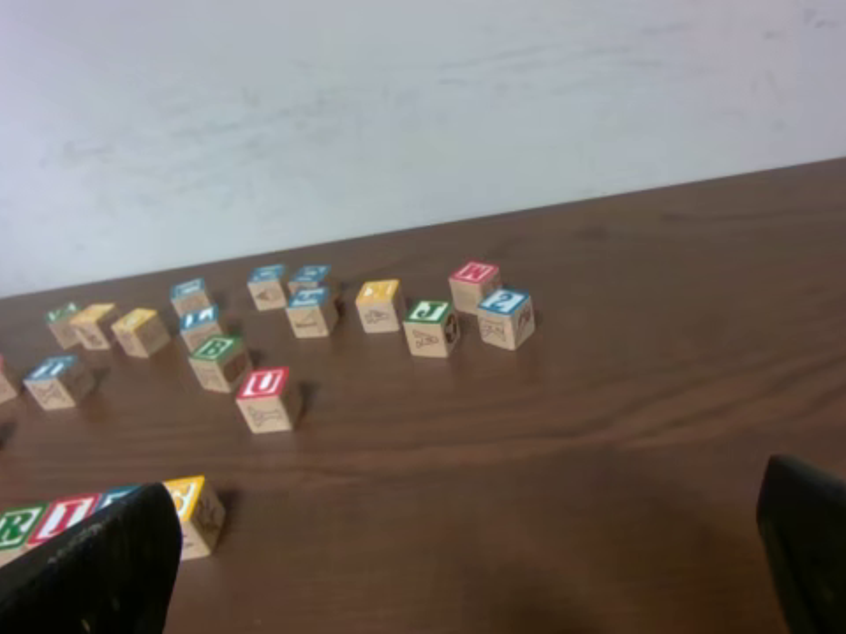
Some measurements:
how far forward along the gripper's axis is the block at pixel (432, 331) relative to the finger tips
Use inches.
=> ~11 inches
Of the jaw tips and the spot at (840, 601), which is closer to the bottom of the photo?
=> the spot at (840, 601)
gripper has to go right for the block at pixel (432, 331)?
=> no
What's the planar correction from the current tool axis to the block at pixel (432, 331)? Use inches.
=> left: 1 inch, down: 4 inches
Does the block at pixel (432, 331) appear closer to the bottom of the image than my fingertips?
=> no
